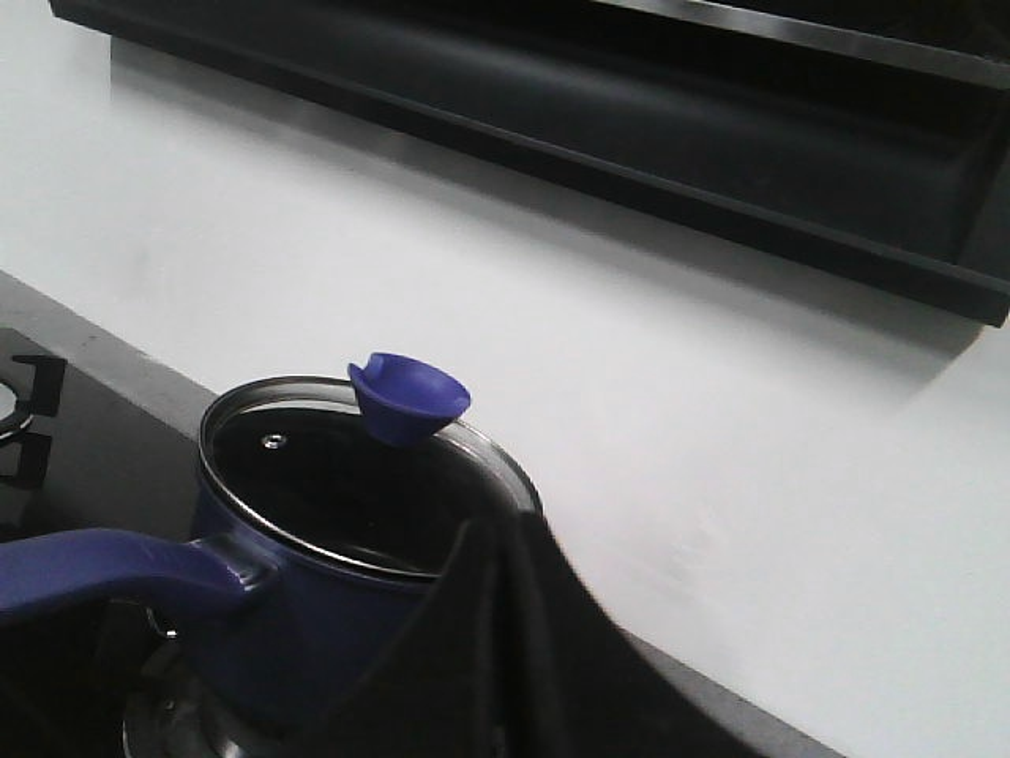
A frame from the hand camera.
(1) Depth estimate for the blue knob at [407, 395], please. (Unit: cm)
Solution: 39.1
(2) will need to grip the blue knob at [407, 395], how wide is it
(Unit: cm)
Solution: 4.8
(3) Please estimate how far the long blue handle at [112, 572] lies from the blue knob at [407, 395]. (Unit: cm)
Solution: 16.9
